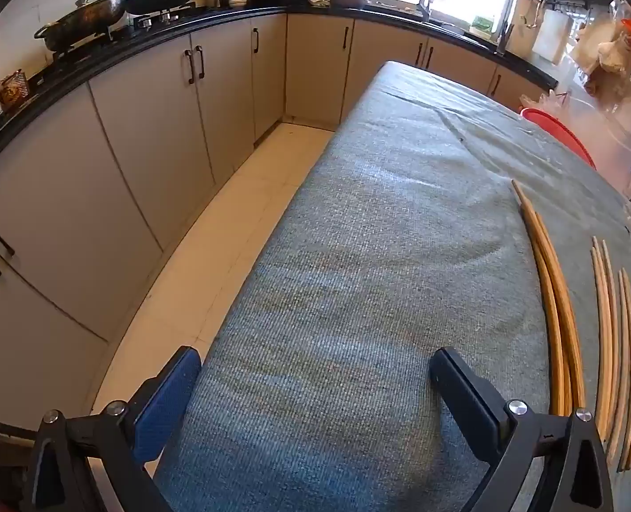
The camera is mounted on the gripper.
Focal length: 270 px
(1) Which of the point at column 394, row 317 and the point at column 131, row 101 is at the greater distance from the camera?
Solution: the point at column 131, row 101
(2) Tell me the distance between the camera and the point at column 298, row 302.
Solution: 11.6 centimetres
(3) Based on this photo, what's the distance between the point at column 394, row 317 and the point at column 148, row 216?
Solution: 89.1 centimetres
(4) Is distance camera to the point at column 422, row 459 smaller than 5 centimetres?
Solution: no
(5) What's the distance between the point at column 336, row 501 and the point at column 298, row 302?
Solution: 8.6 centimetres
(6) please estimate depth for the point at column 243, row 107
Solution: 108.2 centimetres
(7) In this photo, does the point at column 336, row 501 lie less than 5 centimetres from the point the shot was taken from?
Solution: no
